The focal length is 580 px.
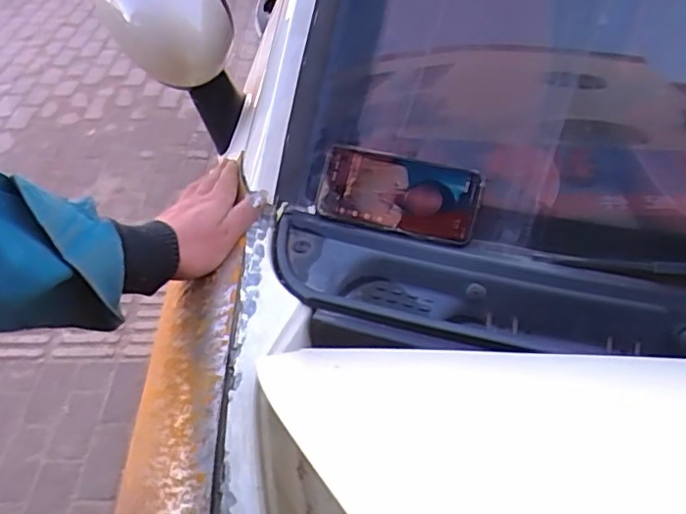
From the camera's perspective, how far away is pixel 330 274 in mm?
553

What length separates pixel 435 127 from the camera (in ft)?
4.585

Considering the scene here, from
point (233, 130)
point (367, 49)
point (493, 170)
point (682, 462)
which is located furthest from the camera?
point (493, 170)

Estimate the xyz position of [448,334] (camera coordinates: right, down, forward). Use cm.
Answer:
(9.0, 6.6, 49.5)

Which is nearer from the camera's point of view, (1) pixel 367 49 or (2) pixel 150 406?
(2) pixel 150 406

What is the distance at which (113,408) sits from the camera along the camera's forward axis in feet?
5.158

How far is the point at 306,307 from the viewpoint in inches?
20.89

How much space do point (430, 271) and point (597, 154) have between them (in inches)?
28.43

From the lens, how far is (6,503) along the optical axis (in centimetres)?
137.0

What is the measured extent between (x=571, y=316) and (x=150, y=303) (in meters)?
1.535

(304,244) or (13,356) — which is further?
(13,356)

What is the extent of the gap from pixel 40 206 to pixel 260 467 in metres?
0.255

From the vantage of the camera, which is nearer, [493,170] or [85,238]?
[85,238]

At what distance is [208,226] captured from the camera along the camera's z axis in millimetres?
562

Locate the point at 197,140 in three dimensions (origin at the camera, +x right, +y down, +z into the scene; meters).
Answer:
(-0.614, -0.493, 2.491)

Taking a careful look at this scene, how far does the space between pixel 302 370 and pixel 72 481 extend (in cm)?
119.9

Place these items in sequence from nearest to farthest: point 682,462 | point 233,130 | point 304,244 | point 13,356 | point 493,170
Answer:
point 682,462
point 304,244
point 233,130
point 493,170
point 13,356

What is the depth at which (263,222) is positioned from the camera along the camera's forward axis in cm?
60.8

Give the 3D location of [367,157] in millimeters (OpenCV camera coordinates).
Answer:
(25, -101, 588)

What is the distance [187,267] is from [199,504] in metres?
0.218

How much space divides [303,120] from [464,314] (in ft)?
0.894

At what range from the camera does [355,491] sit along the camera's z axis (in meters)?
0.455

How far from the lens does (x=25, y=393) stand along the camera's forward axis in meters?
1.608
